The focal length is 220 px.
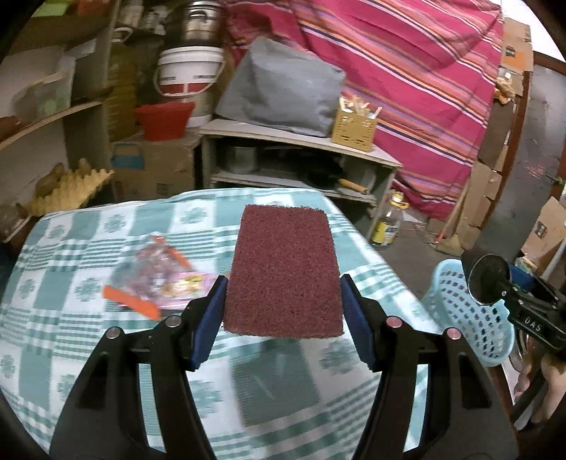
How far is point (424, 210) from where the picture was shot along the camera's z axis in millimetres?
1352

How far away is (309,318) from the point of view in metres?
0.099

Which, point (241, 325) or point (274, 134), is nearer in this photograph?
point (241, 325)

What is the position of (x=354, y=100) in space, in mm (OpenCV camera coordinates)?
(326, -563, 835)

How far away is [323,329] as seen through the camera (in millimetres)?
96

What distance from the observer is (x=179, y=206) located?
14.73 inches

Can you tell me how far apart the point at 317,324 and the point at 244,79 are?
894mm

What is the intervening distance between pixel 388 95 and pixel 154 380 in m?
1.238

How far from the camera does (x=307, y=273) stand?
11.3cm

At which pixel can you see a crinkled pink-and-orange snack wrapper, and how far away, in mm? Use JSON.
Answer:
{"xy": [155, 279], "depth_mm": 222}

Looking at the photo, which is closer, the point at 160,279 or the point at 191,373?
the point at 191,373

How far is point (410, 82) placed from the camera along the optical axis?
83.6cm

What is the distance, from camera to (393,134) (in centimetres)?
99.6

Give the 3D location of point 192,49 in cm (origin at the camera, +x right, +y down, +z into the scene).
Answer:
(-35.1, -69.0, 59.1)

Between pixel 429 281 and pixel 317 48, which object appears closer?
pixel 317 48

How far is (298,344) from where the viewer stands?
0.215m

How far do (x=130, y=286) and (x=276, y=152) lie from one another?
0.946 metres

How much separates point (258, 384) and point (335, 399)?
0.079m
